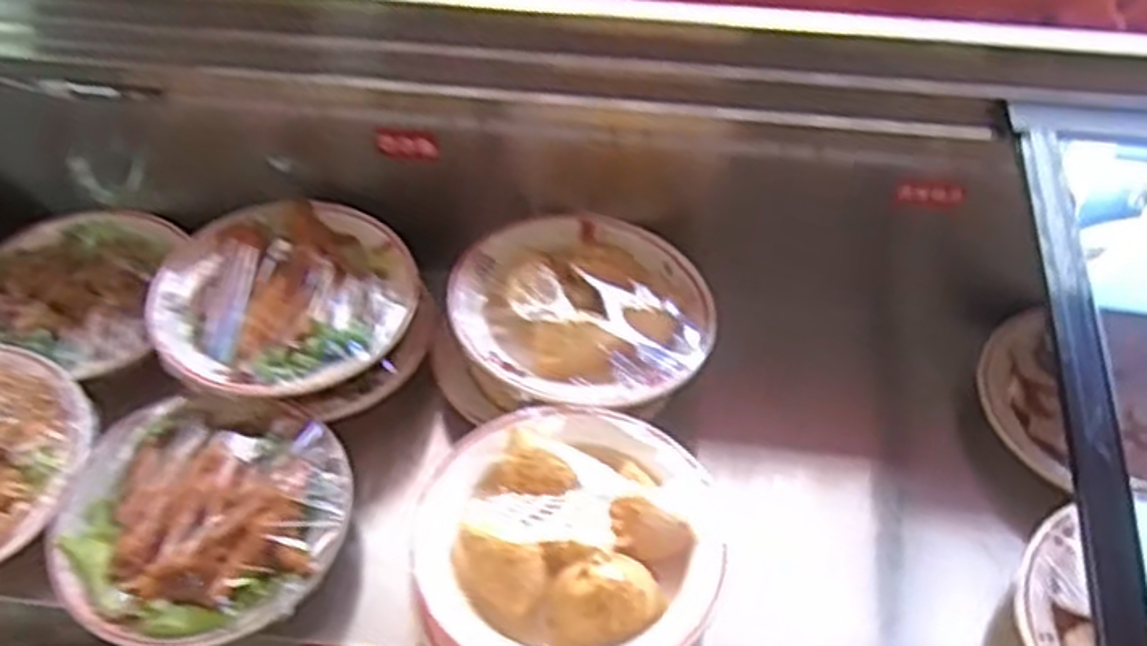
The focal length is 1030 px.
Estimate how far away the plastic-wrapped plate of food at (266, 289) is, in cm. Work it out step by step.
Edges: (146, 299), (419, 299)
Real size: about 16.3 cm
Size in the image = 419 - 146 = 273 px
Depth = focal length * real size / size in the image = 1030 * 16.3 / 273 = 61.5 cm
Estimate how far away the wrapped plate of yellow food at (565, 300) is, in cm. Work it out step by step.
Edges: (447, 311), (717, 311)
Real size: about 15.8 cm
Size in the image = 717 - 447 = 270 px
Depth = focal length * real size / size in the image = 1030 * 15.8 / 270 = 60.3 cm
